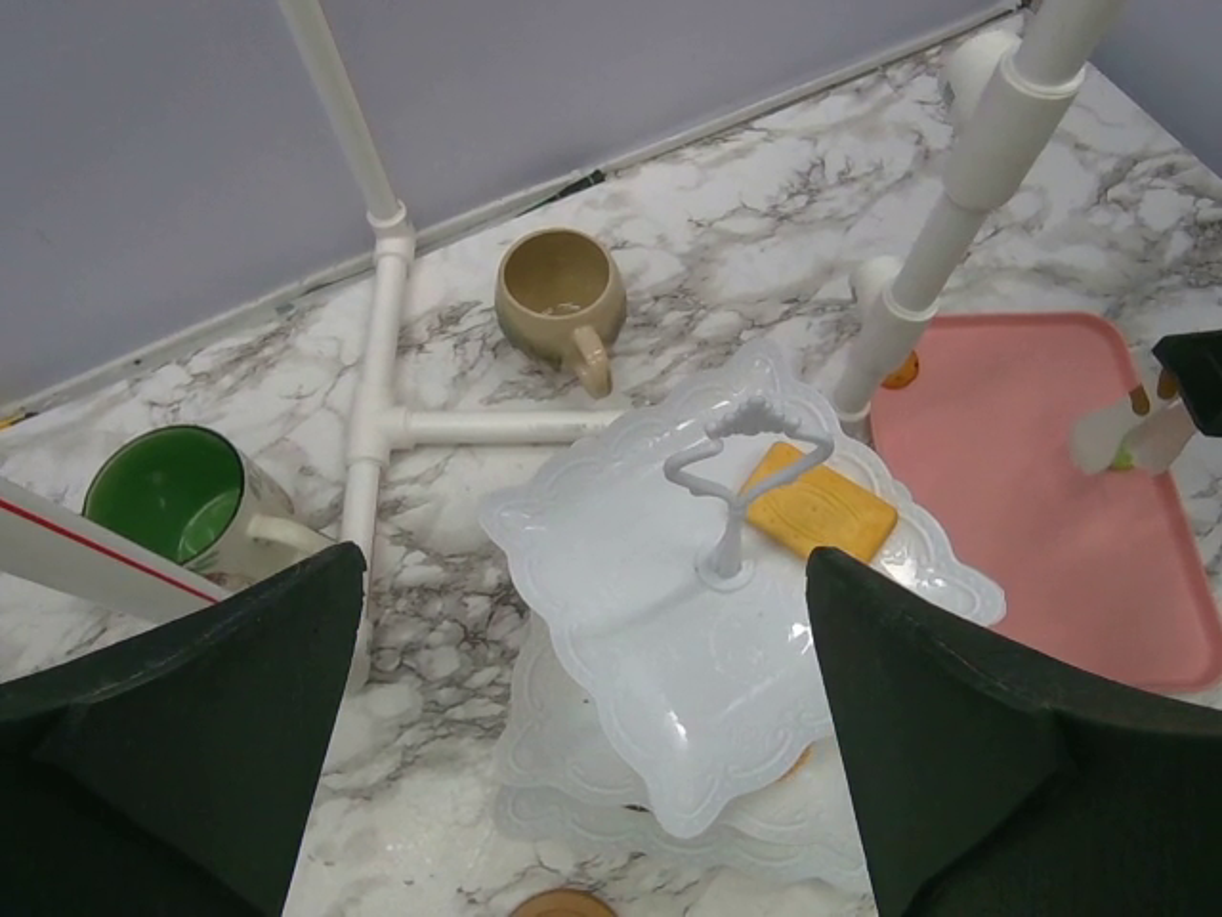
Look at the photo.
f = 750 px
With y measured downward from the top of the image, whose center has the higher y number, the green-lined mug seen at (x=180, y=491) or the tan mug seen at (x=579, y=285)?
the green-lined mug
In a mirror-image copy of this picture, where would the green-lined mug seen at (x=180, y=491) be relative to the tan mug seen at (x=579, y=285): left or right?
right
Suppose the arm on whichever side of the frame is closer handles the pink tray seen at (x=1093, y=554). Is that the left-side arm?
no
